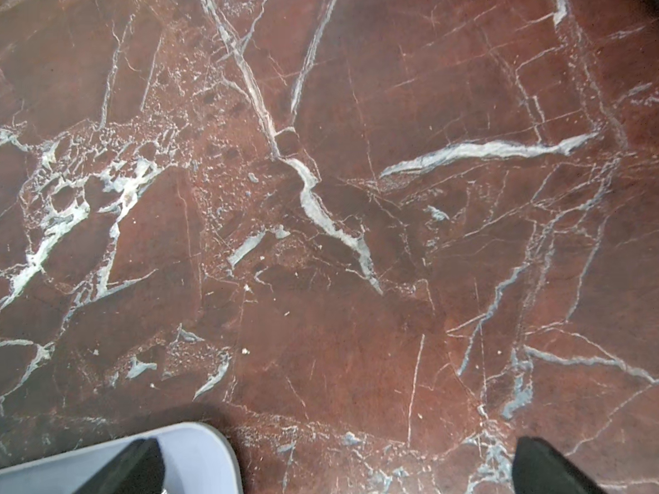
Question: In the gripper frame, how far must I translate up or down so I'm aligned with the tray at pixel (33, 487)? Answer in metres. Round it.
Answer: It's 0.18 metres down.

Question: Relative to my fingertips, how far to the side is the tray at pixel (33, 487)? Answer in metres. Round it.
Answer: My estimate is 0.22 metres to the left.

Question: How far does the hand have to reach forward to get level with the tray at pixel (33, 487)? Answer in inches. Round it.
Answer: 4 inches from the fingertips.

